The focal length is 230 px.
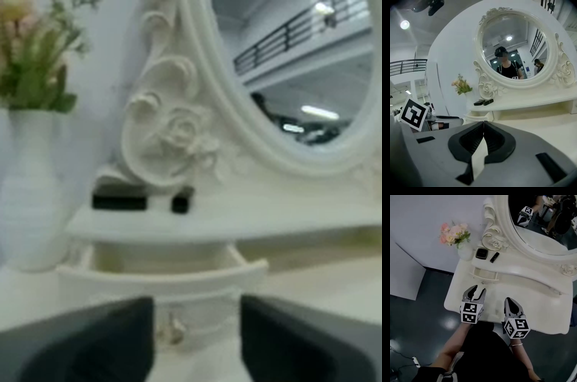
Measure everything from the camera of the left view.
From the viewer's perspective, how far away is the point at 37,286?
23.4 cm

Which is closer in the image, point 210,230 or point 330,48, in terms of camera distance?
point 210,230

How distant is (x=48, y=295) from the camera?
223mm

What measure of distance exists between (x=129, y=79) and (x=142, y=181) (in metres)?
0.161

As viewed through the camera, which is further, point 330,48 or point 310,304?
point 330,48

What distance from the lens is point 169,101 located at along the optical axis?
311 mm

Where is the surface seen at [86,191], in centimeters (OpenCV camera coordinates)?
(-16.6, 0.0, 35.0)

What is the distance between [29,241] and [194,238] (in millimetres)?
200

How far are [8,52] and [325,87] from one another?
4349 millimetres

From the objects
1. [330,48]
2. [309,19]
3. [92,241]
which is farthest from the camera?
[309,19]

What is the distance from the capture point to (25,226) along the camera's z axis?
0.241 m

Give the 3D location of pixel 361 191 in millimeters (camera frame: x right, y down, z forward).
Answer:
(363, 2, 429)

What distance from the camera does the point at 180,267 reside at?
0.244 metres

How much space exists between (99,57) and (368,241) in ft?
2.066

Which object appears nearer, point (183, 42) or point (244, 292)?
point (244, 292)

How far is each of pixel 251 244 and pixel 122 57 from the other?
1.186 ft

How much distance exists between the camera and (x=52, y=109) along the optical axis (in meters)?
0.251

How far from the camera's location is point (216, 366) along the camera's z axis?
0.530 feet

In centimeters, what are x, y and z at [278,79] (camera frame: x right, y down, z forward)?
(148.1, -190.1, 354.3)

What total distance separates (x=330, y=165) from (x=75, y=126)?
437mm

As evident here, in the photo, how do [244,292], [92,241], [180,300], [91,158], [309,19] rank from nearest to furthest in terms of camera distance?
[180,300], [244,292], [92,241], [91,158], [309,19]

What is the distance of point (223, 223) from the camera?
25.0 centimetres

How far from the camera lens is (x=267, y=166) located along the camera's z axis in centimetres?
36.5
